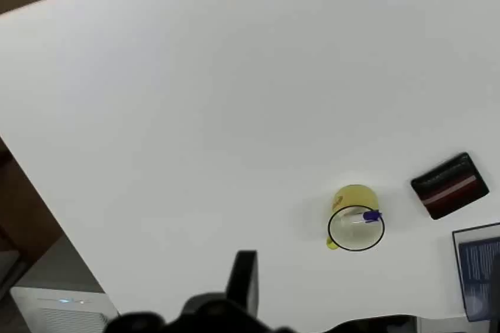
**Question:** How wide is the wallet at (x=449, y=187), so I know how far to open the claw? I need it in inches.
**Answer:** The wallet at (x=449, y=187): about 4.1 inches.

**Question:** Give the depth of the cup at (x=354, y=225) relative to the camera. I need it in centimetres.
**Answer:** Approximately 75.7 centimetres.

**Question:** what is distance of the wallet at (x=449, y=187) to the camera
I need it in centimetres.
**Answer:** The wallet at (x=449, y=187) sits about 75.2 centimetres away.

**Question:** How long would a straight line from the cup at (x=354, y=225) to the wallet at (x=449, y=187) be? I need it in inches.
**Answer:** About 6.9 inches apart.

